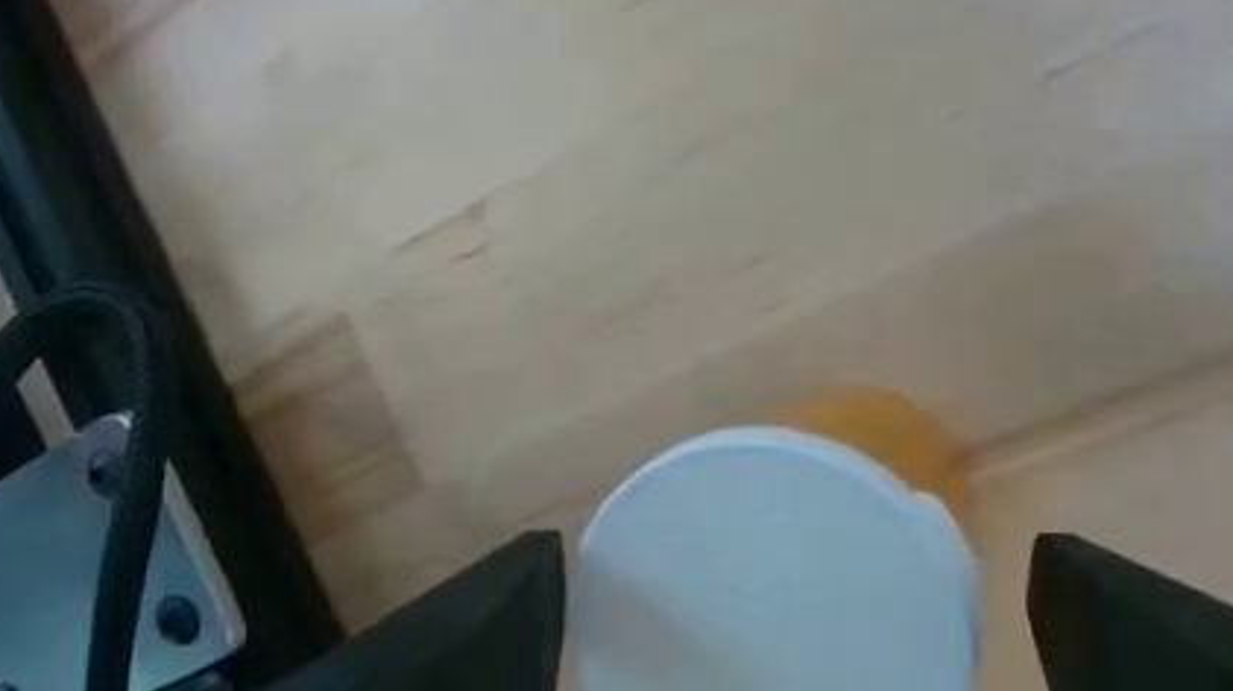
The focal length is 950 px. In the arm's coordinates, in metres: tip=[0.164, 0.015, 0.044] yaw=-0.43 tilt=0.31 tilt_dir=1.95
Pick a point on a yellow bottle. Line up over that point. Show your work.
Yellow bottle: at (777, 625)
Where the gripper would land: (802, 571)
Gap right in the image ≈ -0.001 m
Gap up in the image ≈ -0.003 m
Image right, in the arm's axes = (cos(yaw), sin(yaw)) = (cos(-0.43), sin(-0.43)) = (0.909, -0.417)
Image up, in the arm's axes = (-sin(yaw), cos(yaw)) = (0.417, 0.909)
Move = gap right * image right + gap up * image up = -0.001 * (0.909, -0.417) + (-0.003) * (0.417, 0.909) = (-0.002, -0.002) m
Target = tip + move = (0.164, 0.015) + (-0.002, -0.002) = (0.162, 0.013) m
Length of the move = sqrt((-0.002)^2 + (-0.002)^2) = 0.003 m
Lined up before the move (within 0.02 m)? 0.003 < 0.02, so yes
